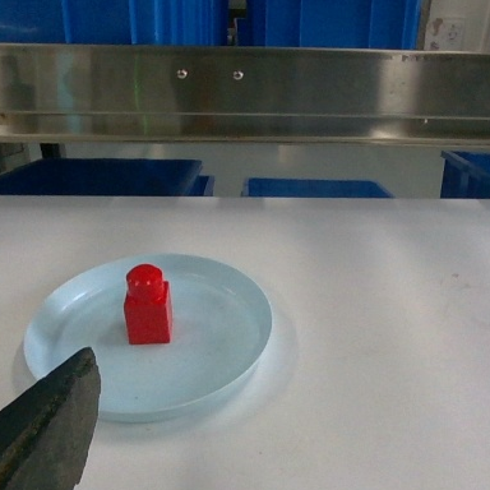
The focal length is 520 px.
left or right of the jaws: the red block left
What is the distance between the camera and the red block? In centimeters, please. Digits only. 36.8
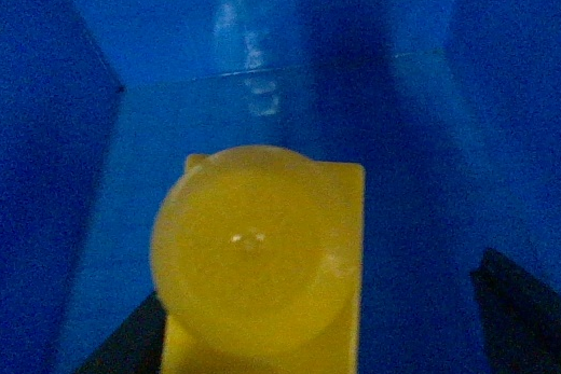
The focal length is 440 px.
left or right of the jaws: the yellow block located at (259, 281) left
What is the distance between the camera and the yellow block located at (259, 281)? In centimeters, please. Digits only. 6.5
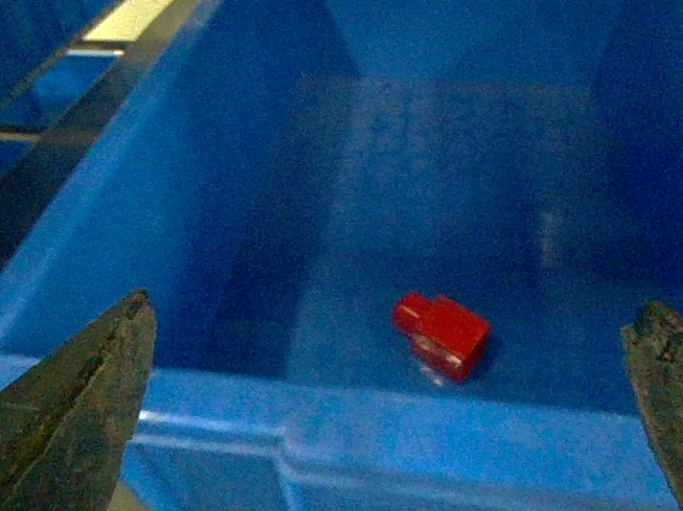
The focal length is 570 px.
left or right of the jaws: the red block right
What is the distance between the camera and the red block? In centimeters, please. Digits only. 34.6
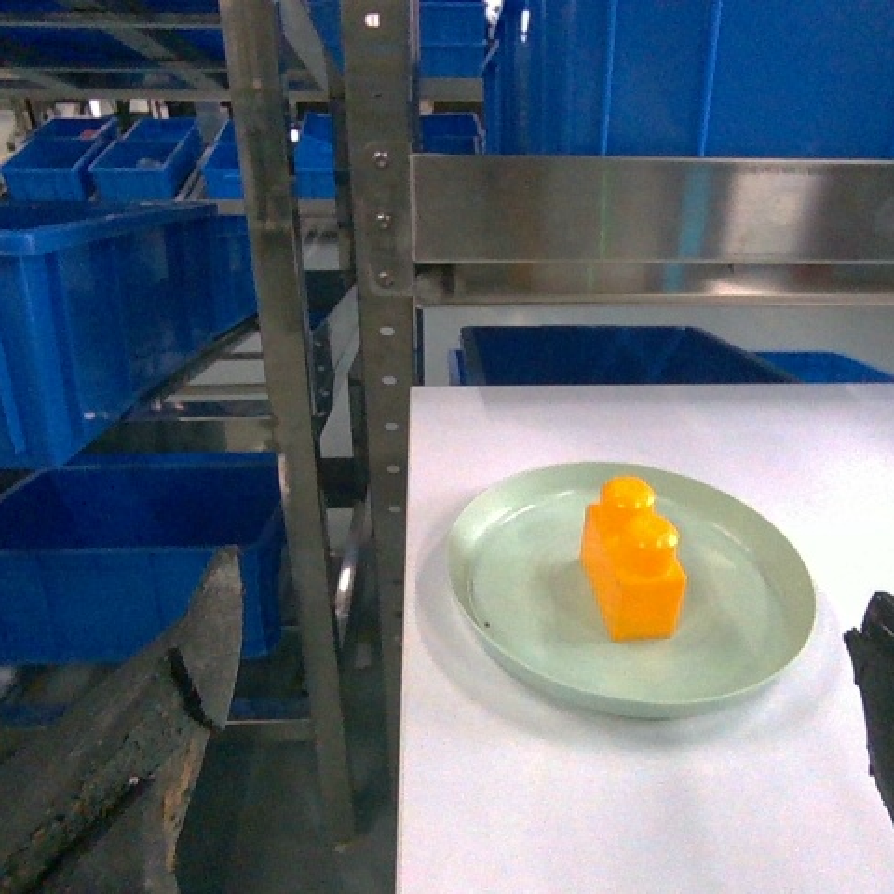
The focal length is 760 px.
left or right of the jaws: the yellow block right
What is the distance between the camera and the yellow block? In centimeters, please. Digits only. 33.5
